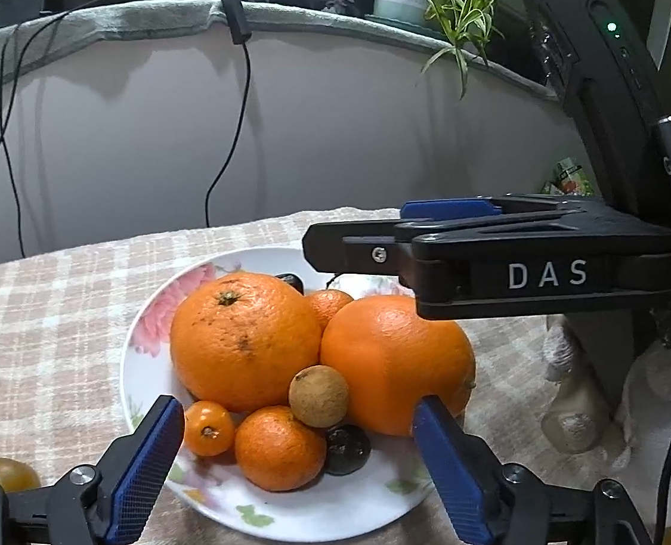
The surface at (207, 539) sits 12.3 cm from the camera.
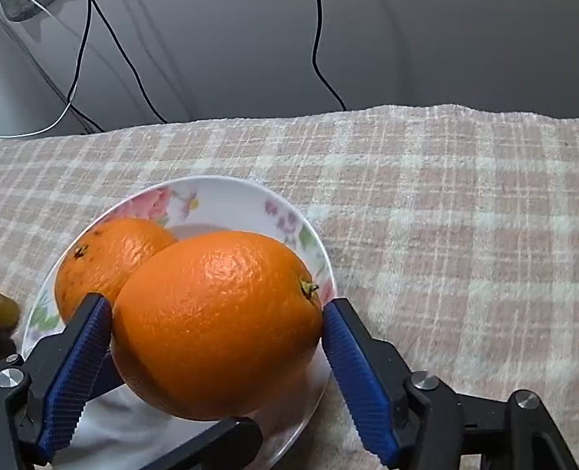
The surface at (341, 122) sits 25.3 cm from the camera.
